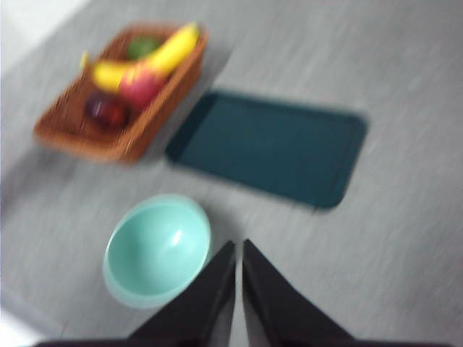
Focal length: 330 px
Measured sideways from the fingers, the position of the dark teal tray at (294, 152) is 8 centimetres to the right.
Moving straight along its axis, the tool tip reaches the level of the dark teal tray after 32 centimetres.
The approach depth from the fingertips to the bowl at (158, 247) is about 25 centimetres.
